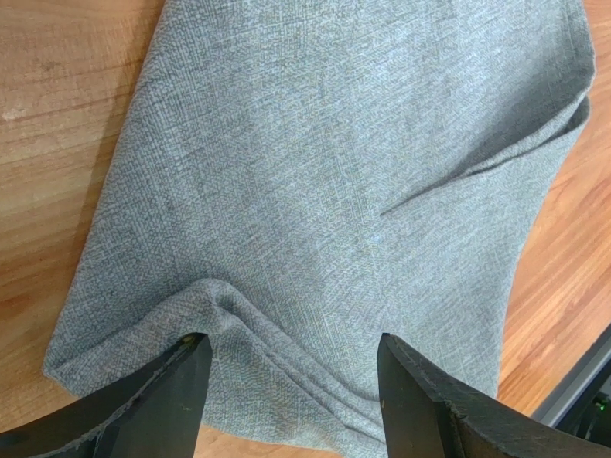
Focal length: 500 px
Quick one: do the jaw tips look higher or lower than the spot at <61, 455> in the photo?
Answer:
In the photo, the jaw tips appear higher than the spot at <61, 455>.
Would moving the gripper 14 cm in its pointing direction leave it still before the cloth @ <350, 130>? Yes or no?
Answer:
no
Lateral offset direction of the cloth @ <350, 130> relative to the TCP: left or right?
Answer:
Going by the photo, right.
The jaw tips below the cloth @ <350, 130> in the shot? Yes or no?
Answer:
Yes.
